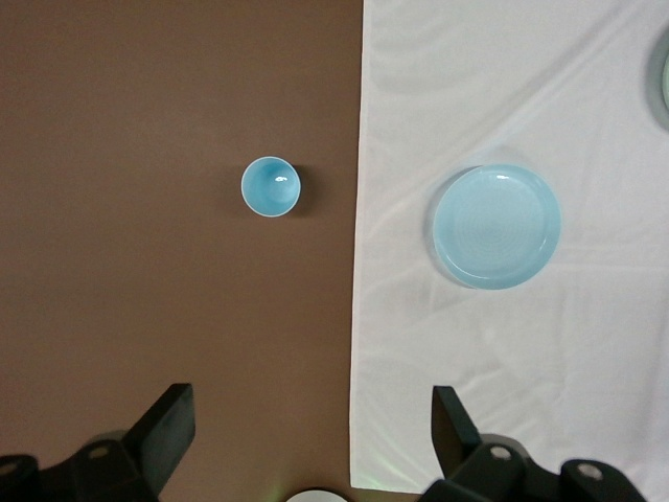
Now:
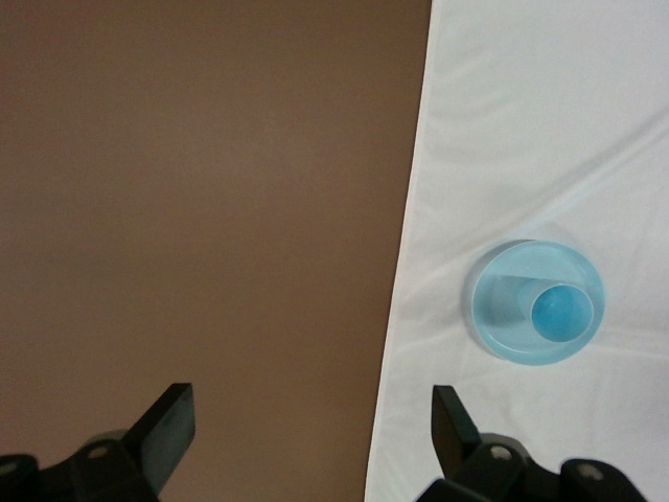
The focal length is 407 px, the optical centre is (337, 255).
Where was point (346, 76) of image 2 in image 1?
[285, 15]
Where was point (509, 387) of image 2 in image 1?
[478, 315]
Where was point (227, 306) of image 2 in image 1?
[191, 265]
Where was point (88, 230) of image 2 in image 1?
[37, 202]
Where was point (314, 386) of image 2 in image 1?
[287, 336]
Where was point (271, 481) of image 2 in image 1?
[256, 436]
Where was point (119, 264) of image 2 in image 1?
[75, 234]
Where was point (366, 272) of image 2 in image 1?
[326, 215]
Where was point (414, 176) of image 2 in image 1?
[364, 112]
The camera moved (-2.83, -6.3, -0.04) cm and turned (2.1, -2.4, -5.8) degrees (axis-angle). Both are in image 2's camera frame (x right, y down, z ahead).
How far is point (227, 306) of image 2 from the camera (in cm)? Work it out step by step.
Same point in image 1: (191, 265)
Lens distortion: small
With the camera's turn undone = (191, 265) rotated by (-2.1, 2.4, 5.8) degrees = (209, 266)
Shift in y = 266 - 306 = -40 px
Pixels from centre = 266 - 255 = 11 px
Depth = (focal length · move down - pixels from centre · move ahead) / shift = (407 · (-6.3) - 11 · (-0.04)) / (-40) = (-2564.1 - (-0.44)) / (-40) = -2563.66 / (-40) = 64.1 cm
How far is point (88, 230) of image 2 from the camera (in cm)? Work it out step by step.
Same point in image 1: (37, 202)
Lens distortion: small
With the camera's turn undone = (37, 202) rotated by (-2.1, 2.4, 5.8) degrees = (70, 190)
Shift in y = 190 - 230 = -40 px
Pixels from centre = 190 - 255 = -65 px
Depth = (focal length · move down - pixels from centre · move ahead) / shift = (407 · (-6.3) - (-65) · (-0.04)) / (-40) = (-2564.1 - 2.6) / (-40) = -2566.7 / (-40) = 64.2 cm
